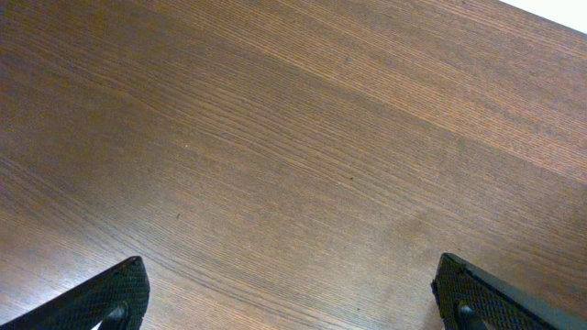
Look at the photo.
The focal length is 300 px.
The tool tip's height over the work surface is 24.1 cm.
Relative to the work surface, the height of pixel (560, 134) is 0.0 cm.
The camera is 33.6 cm above the work surface.
